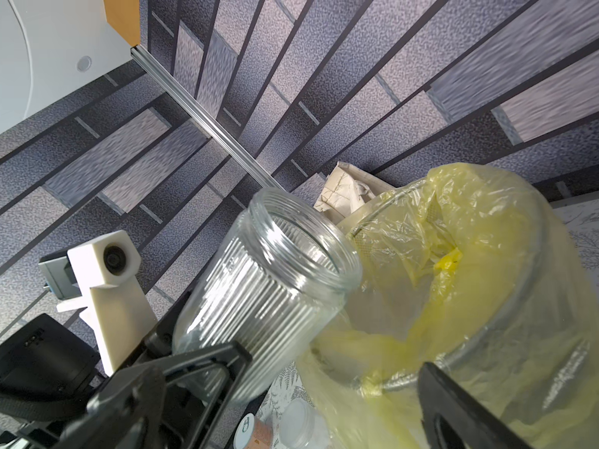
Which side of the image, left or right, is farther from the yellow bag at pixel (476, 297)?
Left.

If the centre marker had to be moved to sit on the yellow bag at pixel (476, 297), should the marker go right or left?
Right.

